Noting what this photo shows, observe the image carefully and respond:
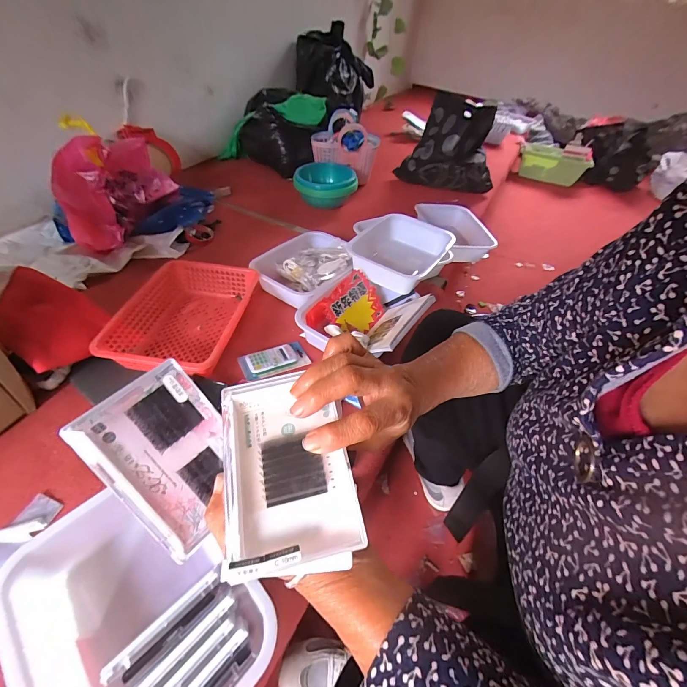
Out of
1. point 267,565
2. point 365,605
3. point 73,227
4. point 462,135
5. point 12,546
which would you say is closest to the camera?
point 267,565

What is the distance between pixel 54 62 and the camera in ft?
3.24

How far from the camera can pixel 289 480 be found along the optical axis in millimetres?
218

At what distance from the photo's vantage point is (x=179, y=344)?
71.6 cm

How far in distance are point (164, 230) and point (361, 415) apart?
103.6 cm

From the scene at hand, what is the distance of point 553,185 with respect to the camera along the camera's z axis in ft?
7.30

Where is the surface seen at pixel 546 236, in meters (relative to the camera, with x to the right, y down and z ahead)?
(1.095, -0.574, 1.753)

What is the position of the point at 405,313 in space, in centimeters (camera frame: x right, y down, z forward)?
(13.7, -6.5, 71.3)

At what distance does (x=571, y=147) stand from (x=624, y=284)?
258.6 centimetres

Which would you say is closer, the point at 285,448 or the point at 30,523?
the point at 285,448

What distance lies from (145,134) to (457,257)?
3.748 feet

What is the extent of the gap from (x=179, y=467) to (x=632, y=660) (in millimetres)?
270

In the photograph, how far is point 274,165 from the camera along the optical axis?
136.3cm

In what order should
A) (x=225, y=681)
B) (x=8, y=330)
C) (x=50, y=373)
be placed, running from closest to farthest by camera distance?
1. (x=225, y=681)
2. (x=8, y=330)
3. (x=50, y=373)

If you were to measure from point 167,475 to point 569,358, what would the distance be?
1.089 feet

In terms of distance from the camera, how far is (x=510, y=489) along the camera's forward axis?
30.2 centimetres

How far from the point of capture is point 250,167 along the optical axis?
137.4 centimetres

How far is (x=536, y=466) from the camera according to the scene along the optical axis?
255 mm

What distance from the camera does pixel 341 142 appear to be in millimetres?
1271

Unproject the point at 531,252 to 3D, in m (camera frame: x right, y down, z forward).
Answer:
(0.966, -0.465, 1.671)

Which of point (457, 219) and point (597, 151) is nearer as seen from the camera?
point (457, 219)

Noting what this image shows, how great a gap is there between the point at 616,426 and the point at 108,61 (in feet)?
5.16

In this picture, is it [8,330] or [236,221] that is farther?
[236,221]
